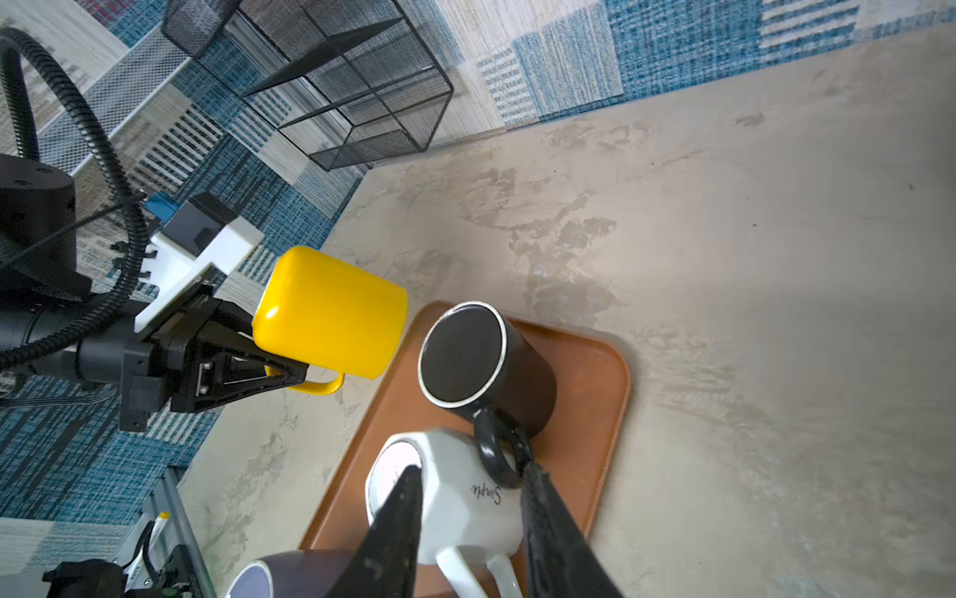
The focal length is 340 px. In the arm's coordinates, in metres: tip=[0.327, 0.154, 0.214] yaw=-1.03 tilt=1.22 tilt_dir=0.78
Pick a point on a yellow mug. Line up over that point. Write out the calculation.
Yellow mug: at (331, 315)
Spot straight below the gripper: (627, 542)
Gap right in the image ≈ -0.137 m
Gap up in the image ≈ 0.124 m
Image right, in the arm's axes = (cos(yaw), sin(yaw)) = (cos(-1.03), sin(-1.03)) = (0.515, -0.857)
Image up, in the arm's axes = (-sin(yaw), cos(yaw)) = (0.857, 0.515)
Move = gap right * image right + gap up * image up = -0.137 * (0.515, -0.857) + 0.124 * (0.857, 0.515) = (0.036, 0.181) m
Target = tip + move = (0.327, 0.154) + (0.036, 0.181) = (0.363, 0.335) m
Length of the move = sqrt(0.036^2 + 0.181^2) = 0.185 m
Lined up before moving (within 0.02 m)? 0.185 >= 0.02, so no
